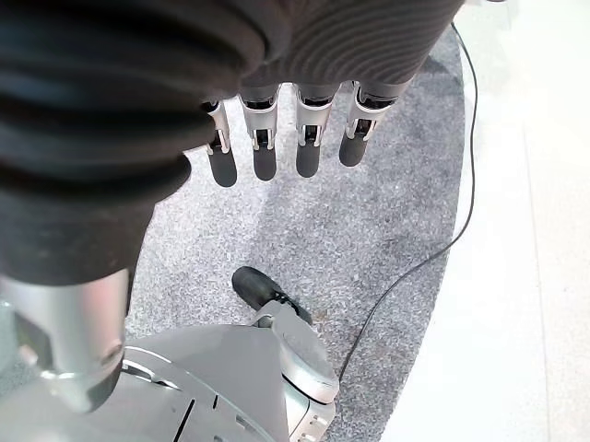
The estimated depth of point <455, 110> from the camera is 80.4cm.
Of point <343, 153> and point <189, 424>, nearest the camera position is point <189, 424>.
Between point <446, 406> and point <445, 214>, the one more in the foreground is point <446, 406>.
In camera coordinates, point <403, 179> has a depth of 72.2cm.
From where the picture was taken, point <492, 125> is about 79.8cm away.
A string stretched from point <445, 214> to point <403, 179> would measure 12.8cm.
